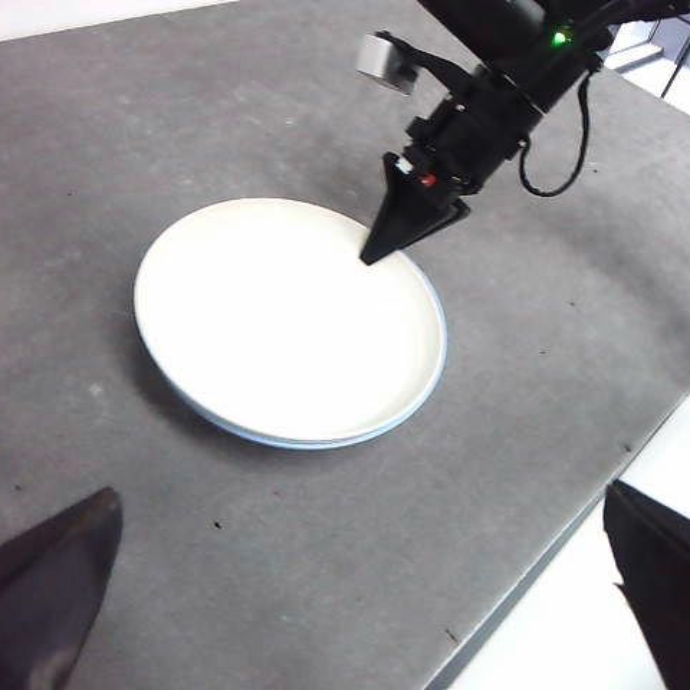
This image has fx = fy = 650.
The blue plate at 426,388 is the target. Which way does the white plate at 282,318 have to move in the image to reach it, right or left?
=> Right
Does the blue plate at 426,388 have a width below 5.9 in? (yes/no)
=> No
